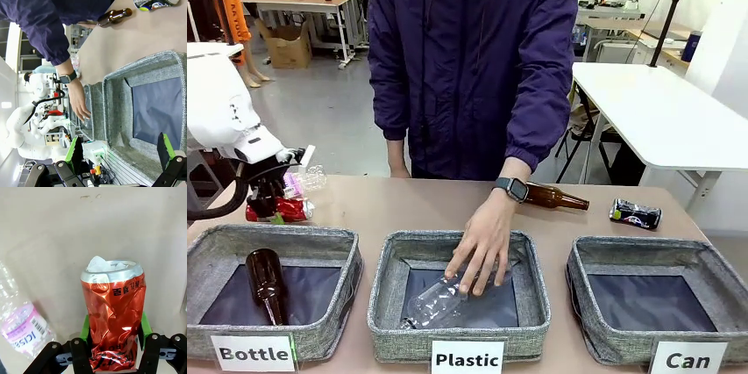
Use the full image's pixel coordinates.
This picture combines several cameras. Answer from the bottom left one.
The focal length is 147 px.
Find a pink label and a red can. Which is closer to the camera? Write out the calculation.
Pink label: pixel (25, 328), depth ≈ 13.8 cm
Red can: pixel (115, 309), depth ≈ 10.5 cm
Compare the depths: 10.5 < 13.8
Closer to the camera: red can
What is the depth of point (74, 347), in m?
0.10
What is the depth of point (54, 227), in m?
0.15
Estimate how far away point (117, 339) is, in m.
0.11
